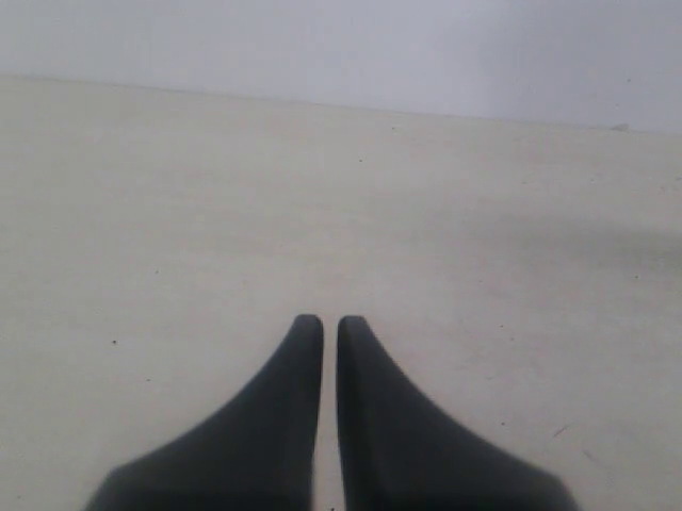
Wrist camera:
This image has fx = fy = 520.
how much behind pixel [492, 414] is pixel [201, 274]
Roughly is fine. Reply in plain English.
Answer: With pixel [492, 414] set to zero depth, pixel [201, 274] sits at 81 millimeters.
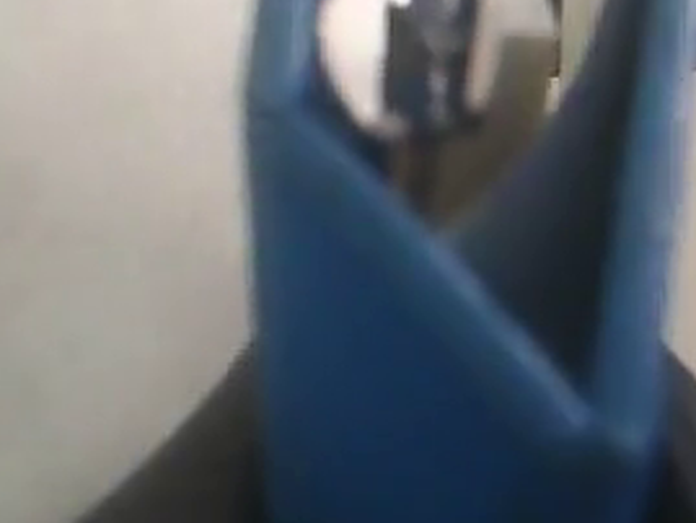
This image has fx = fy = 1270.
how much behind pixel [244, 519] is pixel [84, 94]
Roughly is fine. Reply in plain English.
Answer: With pixel [244, 519] set to zero depth, pixel [84, 94] sits at 188 millimeters.
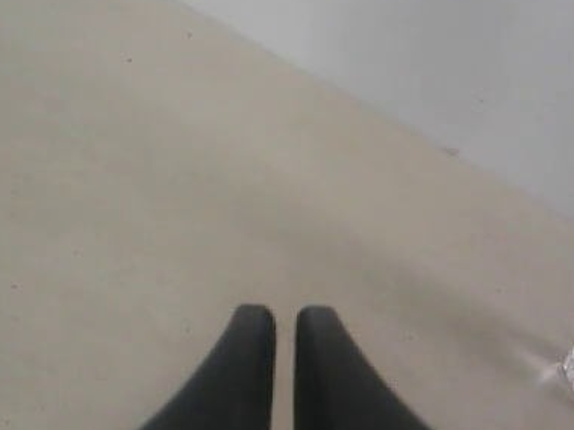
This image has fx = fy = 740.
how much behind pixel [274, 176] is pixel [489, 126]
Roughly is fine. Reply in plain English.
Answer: With pixel [274, 176] set to zero depth, pixel [489, 126] sits at 203 millimeters.
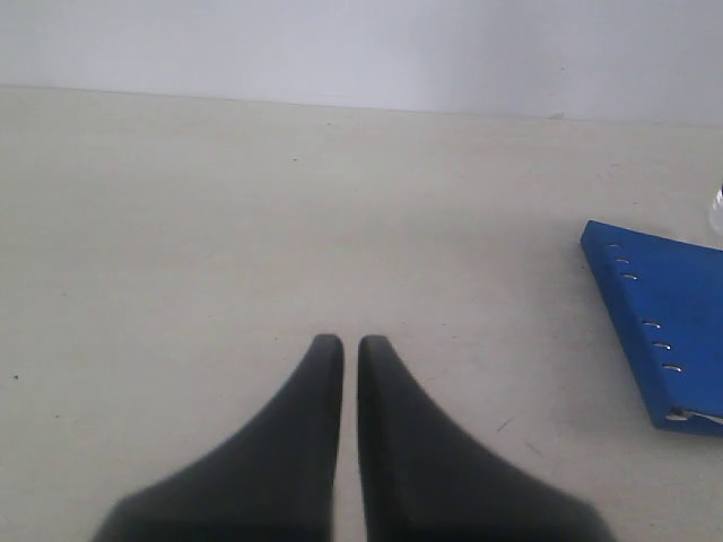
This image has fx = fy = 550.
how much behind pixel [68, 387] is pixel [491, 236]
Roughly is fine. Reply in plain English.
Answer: With pixel [68, 387] set to zero depth, pixel [491, 236] sits at 171 millimeters.
